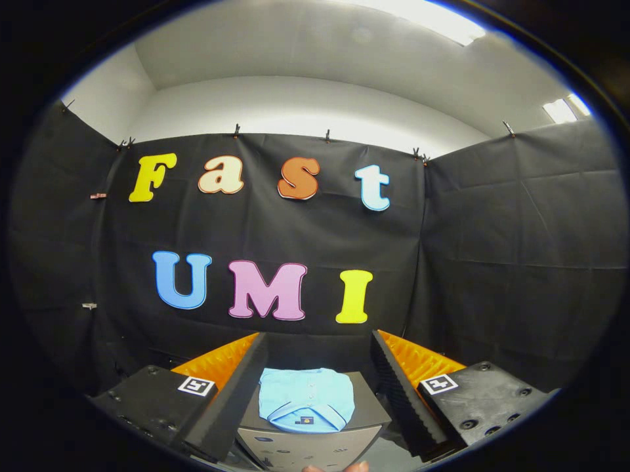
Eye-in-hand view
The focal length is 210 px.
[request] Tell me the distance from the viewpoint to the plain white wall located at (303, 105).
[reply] About 1443 millimeters from the camera.
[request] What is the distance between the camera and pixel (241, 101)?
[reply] About 1365 millimeters from the camera.
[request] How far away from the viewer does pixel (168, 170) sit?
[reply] Pixel (168, 170) sits about 898 millimeters away.
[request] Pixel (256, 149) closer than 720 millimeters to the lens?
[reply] No
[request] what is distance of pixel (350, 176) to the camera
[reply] Approximately 1035 millimeters.
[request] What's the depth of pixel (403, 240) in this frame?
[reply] Somewhere near 1036 millimeters.
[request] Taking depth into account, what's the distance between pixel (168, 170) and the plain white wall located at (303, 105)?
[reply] Best guess: 1224 millimeters.
